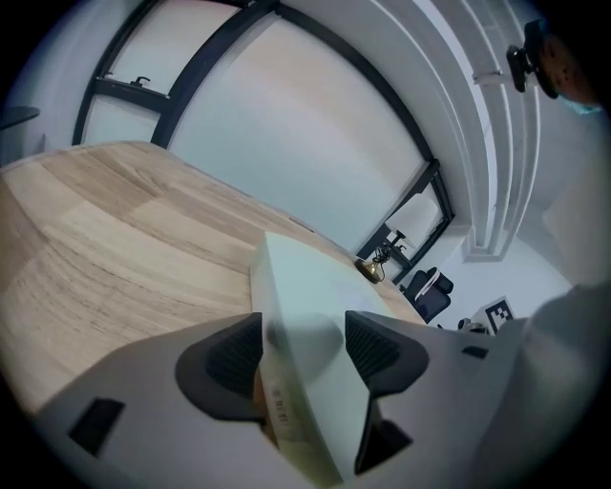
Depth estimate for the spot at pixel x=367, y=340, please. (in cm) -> 6.7 cm
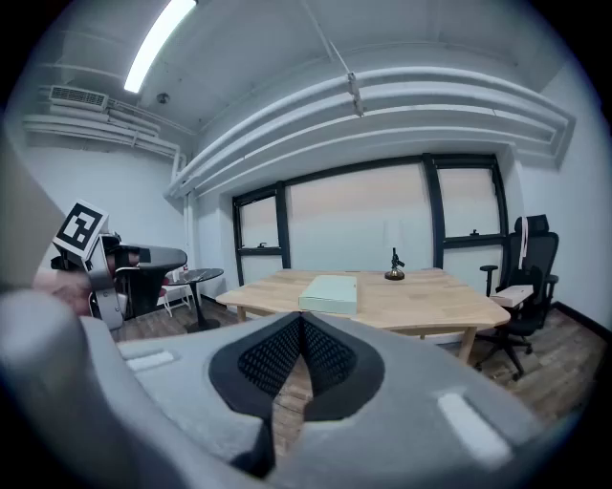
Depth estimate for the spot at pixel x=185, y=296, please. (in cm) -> 216.6 cm
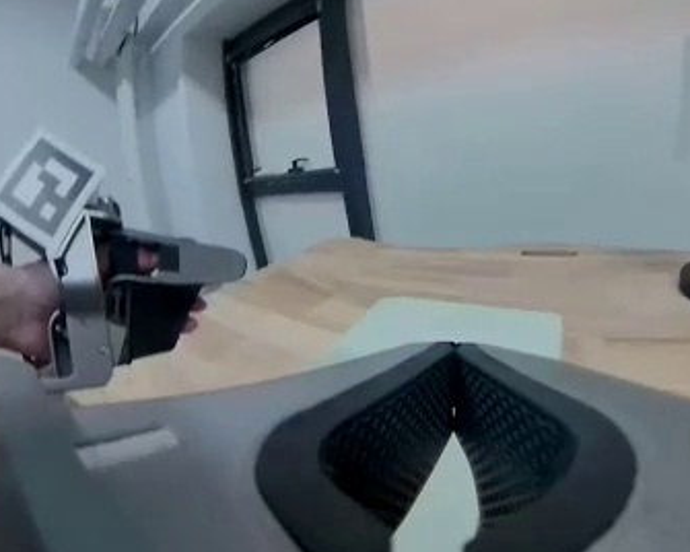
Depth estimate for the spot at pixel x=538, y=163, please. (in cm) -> 77.7 cm
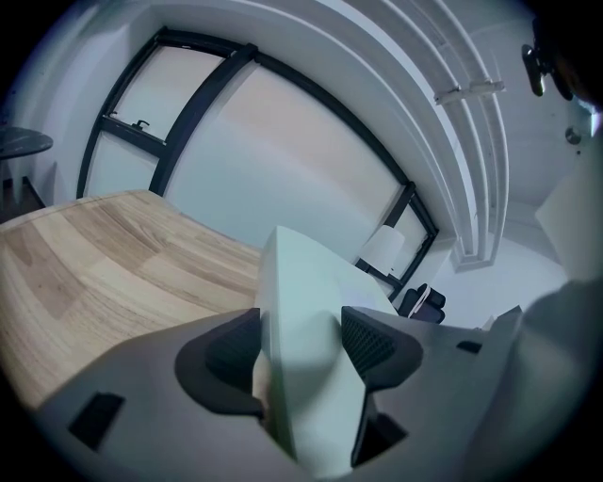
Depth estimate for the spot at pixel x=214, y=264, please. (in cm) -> 33.6 cm
